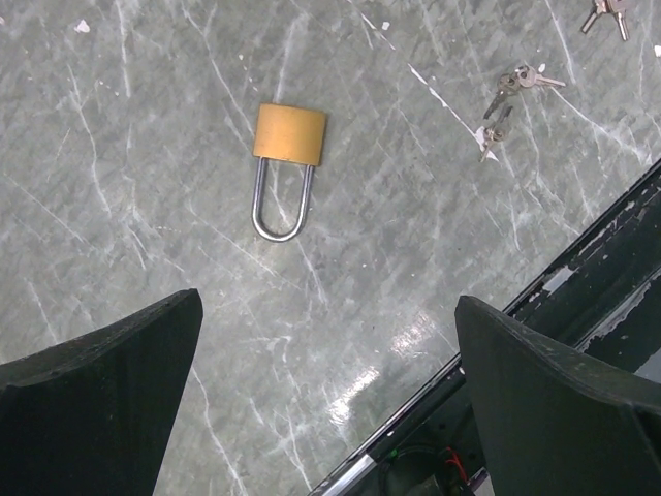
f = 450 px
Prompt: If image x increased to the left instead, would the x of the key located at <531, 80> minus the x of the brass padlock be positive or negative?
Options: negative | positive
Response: negative

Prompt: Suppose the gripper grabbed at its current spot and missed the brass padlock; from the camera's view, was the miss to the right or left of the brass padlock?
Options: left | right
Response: right

